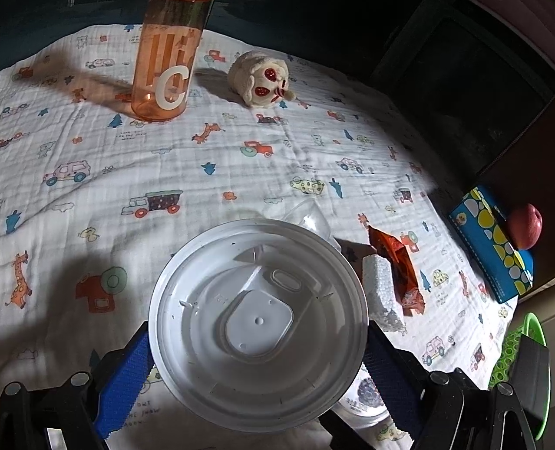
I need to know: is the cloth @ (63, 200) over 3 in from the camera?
yes
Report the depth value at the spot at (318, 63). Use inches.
roughly 24.6 in
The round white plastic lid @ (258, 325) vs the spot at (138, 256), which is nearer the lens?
the round white plastic lid @ (258, 325)
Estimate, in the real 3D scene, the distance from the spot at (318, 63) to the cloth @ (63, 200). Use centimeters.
roughly 68.0 cm
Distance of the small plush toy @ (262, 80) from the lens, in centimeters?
roughly 34.0 cm
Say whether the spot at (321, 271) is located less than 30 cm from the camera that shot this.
yes
